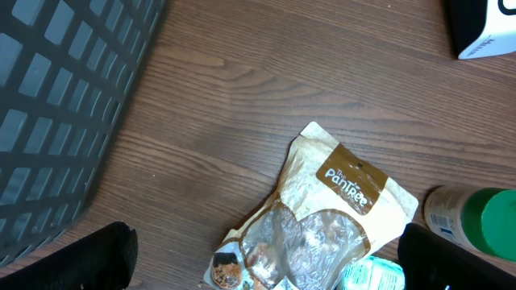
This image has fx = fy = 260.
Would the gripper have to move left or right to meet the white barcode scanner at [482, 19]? right
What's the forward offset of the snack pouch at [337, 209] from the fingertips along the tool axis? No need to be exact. 0.15m
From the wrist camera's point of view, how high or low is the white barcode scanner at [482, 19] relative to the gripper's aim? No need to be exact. up 0.07m
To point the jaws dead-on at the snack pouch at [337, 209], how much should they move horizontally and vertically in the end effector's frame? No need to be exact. right 0.09m; down 0.11m
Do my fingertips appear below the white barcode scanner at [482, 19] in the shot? yes
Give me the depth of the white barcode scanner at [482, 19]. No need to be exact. 0.30m
